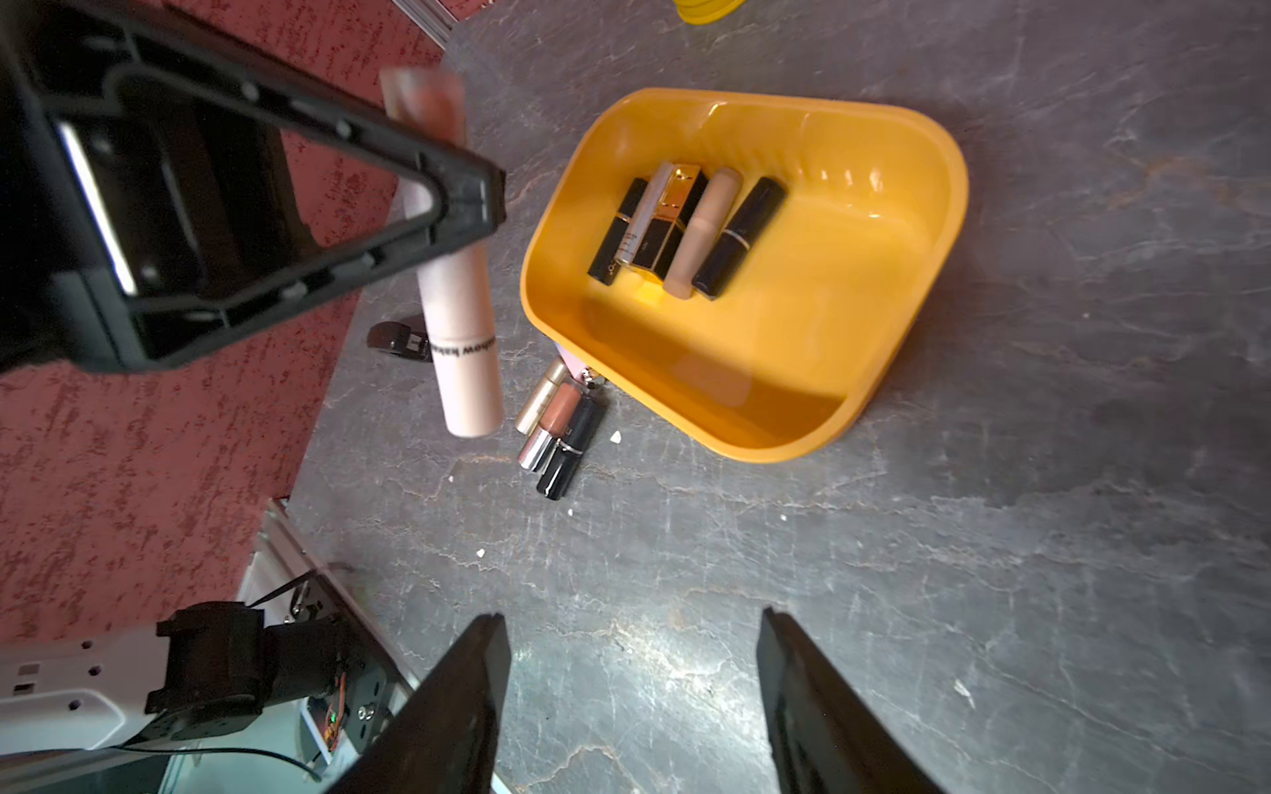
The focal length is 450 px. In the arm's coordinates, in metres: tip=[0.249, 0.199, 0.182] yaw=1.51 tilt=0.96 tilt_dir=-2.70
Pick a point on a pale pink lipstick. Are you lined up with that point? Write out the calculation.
Pale pink lipstick: at (461, 331)
Where the gripper would land, going straight down: (822, 591)
Error right in the image ≈ -0.044 m
Error up in the image ≈ 0.072 m
Image right, in the arm's axes = (cos(yaw), sin(yaw)) = (cos(1.51), sin(1.51)) = (0.061, 0.998)
Image up, in the arm's axes = (-sin(yaw), cos(yaw)) = (-0.998, 0.061)
Move = error right * image right + error up * image up = -0.044 * (0.061, 0.998) + 0.072 * (-0.998, 0.061) = (-0.075, -0.040) m
New position = tip + move = (0.249, 0.199) + (-0.075, -0.040) = (0.174, 0.159) m
Distance to move = sqrt((-0.075)^2 + (-0.040)^2) = 0.085 m
Lined up (within 0.02 m)? 0.085 >= 0.02, so no
